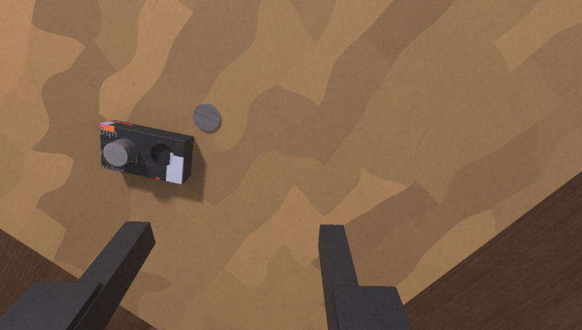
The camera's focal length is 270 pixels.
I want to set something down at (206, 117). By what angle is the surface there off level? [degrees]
0°
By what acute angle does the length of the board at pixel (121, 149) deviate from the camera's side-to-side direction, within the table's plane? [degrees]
11°
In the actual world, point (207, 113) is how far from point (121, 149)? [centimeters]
7.0 centimetres
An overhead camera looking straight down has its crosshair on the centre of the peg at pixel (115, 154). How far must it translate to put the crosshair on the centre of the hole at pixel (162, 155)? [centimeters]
2.9 centimetres
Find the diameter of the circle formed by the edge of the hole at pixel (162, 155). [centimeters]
1.9 centimetres
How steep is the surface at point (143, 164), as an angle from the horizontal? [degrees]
0°
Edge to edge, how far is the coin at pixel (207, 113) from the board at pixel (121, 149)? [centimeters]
1.0 centimetres
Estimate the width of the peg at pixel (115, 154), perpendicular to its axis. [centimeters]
1.9 centimetres
